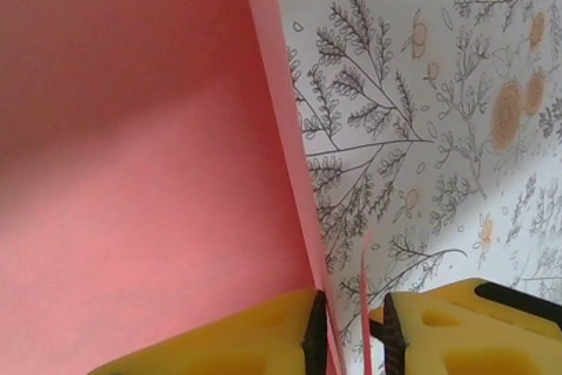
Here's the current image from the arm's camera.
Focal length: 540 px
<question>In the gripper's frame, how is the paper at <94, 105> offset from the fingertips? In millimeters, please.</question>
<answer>Move 55mm to the left, 25mm up and 34mm forward.</answer>
